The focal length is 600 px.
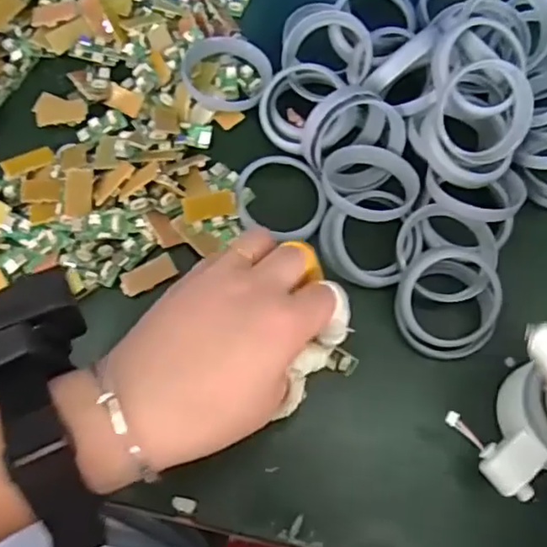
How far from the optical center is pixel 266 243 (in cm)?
31.7

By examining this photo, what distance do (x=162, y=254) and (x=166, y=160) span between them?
0.065 metres

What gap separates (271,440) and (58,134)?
24.7 centimetres

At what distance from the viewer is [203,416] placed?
10.23 inches

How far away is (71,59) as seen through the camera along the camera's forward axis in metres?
0.424

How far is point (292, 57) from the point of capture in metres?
0.403

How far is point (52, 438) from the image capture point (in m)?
0.241

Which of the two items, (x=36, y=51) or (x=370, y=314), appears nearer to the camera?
(x=370, y=314)

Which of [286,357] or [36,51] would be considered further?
[36,51]

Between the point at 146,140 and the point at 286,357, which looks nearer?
the point at 286,357

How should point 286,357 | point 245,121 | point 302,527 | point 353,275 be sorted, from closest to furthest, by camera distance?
point 286,357, point 302,527, point 353,275, point 245,121

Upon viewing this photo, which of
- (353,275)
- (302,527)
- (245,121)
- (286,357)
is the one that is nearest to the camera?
(286,357)

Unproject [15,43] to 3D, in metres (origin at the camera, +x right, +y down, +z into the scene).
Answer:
(-0.182, -0.163, 0.420)

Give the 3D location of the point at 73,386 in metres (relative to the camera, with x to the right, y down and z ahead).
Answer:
(-0.083, 0.047, 0.254)

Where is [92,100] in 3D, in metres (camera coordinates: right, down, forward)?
(-0.124, -0.119, 0.408)

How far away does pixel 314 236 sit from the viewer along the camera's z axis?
373mm

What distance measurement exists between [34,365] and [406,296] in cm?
19.7

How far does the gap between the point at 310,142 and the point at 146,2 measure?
0.185 m

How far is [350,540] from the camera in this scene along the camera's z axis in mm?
325

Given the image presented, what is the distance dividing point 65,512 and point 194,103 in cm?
26.1

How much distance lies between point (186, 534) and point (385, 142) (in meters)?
0.364

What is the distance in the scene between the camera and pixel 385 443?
1.157ft

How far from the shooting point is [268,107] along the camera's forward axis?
0.390m
